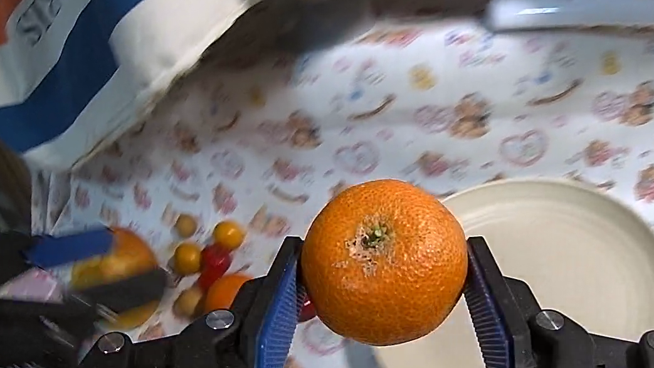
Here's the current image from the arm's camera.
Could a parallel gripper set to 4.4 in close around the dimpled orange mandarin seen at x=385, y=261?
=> yes
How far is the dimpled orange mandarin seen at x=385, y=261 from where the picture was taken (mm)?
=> Maybe 96 mm.
